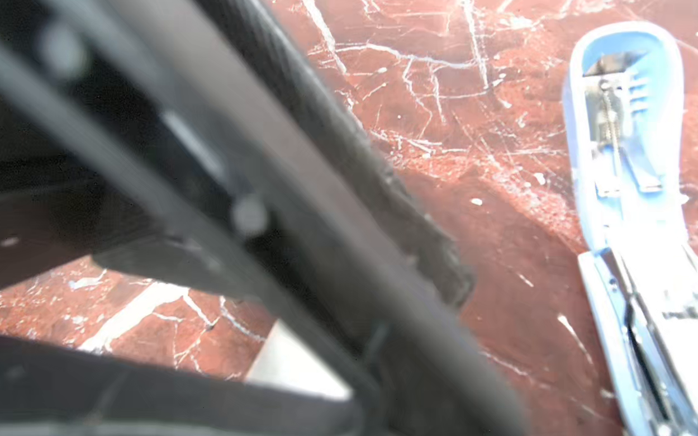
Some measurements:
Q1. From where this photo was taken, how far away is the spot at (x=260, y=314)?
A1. Roughly 5.1 inches from the viewpoint.

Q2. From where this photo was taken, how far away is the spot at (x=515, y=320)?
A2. Roughly 4.5 inches from the viewpoint.

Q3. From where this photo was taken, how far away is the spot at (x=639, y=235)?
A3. Roughly 4.3 inches from the viewpoint.

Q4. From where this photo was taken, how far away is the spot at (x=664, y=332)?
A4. Roughly 3.7 inches from the viewpoint.

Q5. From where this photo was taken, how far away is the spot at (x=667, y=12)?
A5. Roughly 7.7 inches from the viewpoint.

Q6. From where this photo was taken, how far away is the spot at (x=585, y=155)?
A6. Roughly 4.4 inches from the viewpoint.

